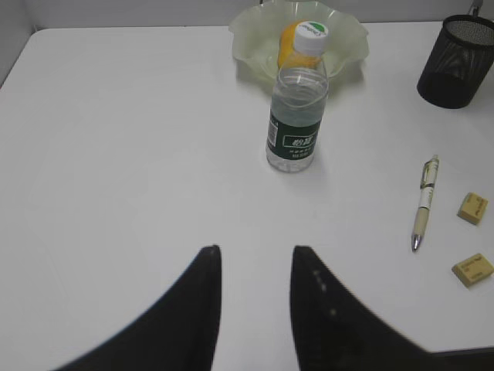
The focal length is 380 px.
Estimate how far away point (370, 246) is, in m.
0.388
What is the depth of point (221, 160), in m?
0.464
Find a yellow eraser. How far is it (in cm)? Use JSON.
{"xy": [475, 268], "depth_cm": 36.3}
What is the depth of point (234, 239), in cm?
38.9
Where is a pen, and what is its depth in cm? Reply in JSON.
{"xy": [429, 173], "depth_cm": 44.3}
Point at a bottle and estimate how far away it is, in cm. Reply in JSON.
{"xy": [301, 88], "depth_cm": 36.6}
